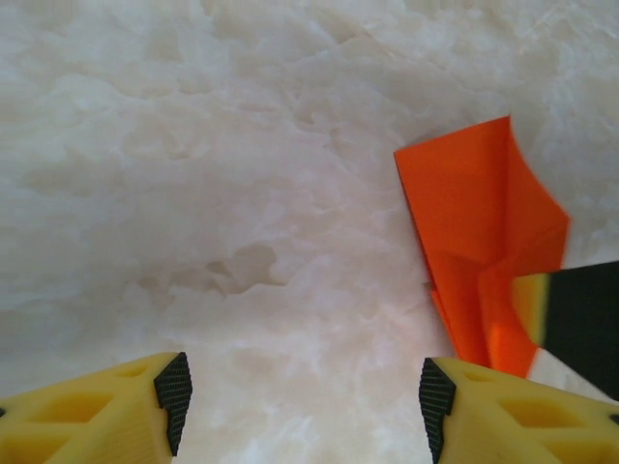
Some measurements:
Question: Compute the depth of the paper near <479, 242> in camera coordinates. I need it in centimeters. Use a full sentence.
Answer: Looking through the camera, the paper near <479, 242> is about 26.1 centimetres away.

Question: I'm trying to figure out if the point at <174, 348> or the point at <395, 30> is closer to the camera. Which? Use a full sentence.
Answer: Comparing the point at <174, 348> and the point at <395, 30>, the smaller distance from the camera belongs to the point at <174, 348>.

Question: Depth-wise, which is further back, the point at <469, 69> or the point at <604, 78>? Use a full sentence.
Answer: Of the point at <469, 69> and the point at <604, 78>, the camera is farther from the point at <604, 78>.

